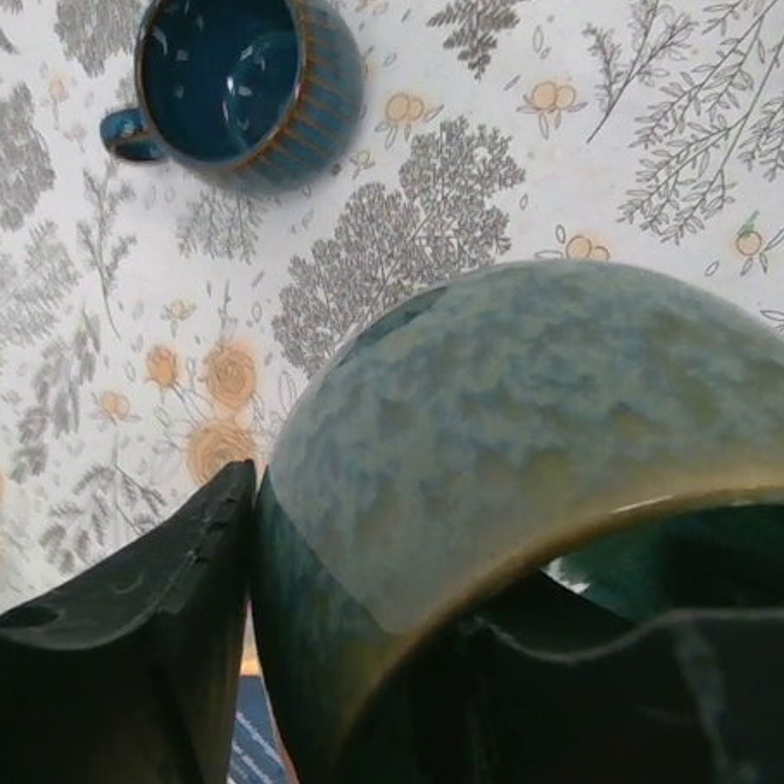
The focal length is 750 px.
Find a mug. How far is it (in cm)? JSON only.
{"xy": [247, 61], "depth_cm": 32.9}
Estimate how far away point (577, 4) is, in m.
0.280
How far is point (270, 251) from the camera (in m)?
0.340
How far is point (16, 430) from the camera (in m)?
0.410
